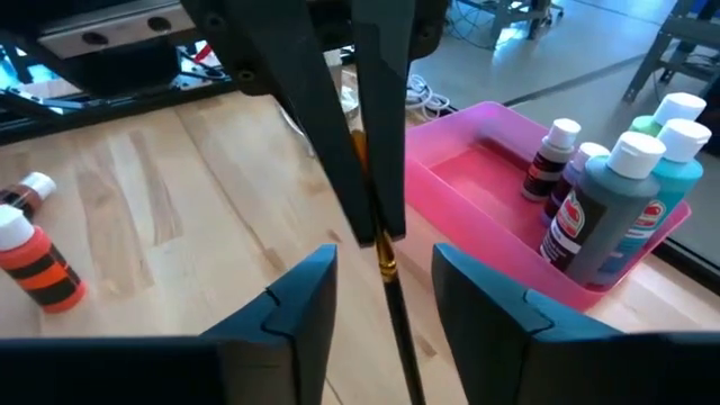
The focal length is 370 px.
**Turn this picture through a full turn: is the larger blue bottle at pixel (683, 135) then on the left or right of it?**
right

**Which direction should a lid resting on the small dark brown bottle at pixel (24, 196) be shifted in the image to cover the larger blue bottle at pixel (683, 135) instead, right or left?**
right

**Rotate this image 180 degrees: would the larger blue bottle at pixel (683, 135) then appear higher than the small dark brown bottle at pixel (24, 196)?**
no

